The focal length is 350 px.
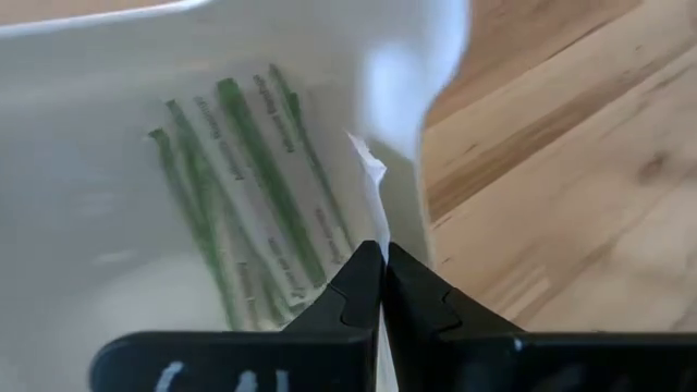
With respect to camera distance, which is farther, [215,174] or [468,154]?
[468,154]

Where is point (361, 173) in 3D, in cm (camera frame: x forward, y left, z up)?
(15.4, -0.4, 1.1)

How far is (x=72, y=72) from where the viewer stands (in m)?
0.102

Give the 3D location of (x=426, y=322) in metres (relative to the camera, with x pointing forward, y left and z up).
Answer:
(0.062, -0.013, -0.022)

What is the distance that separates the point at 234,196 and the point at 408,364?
8.9cm

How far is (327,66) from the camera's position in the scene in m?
0.137

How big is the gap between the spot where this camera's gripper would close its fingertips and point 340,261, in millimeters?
48

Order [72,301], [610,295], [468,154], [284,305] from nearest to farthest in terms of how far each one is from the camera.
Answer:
[72,301], [284,305], [468,154], [610,295]

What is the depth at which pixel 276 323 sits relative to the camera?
0.148m

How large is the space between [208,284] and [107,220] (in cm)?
4.1

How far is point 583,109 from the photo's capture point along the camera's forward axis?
0.675 ft

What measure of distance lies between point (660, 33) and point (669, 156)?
0.295 ft

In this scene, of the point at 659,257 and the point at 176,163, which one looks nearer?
the point at 176,163

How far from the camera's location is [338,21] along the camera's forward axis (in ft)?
0.439

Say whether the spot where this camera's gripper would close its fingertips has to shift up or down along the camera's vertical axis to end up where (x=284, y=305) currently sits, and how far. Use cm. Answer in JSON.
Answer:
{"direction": "down", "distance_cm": 2.6}

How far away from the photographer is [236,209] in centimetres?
13.3

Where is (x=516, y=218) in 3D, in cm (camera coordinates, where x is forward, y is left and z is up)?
(20.3, -9.6, -1.1)

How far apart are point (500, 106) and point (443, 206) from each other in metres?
0.059

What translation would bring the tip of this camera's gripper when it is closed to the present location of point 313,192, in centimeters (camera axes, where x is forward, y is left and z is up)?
(3.5, 2.6, 2.2)

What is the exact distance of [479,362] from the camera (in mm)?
44

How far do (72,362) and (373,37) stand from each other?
16.2cm

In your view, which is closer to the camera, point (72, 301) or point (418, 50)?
point (72, 301)

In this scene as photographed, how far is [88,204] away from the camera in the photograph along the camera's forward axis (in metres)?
0.112

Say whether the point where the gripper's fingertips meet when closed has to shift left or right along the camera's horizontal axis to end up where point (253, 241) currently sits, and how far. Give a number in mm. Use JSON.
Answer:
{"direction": "left", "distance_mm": 48}

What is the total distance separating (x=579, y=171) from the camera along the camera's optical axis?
0.217 metres

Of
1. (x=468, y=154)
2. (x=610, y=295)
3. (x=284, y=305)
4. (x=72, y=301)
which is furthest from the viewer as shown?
(x=610, y=295)

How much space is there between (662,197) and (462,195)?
0.197 metres
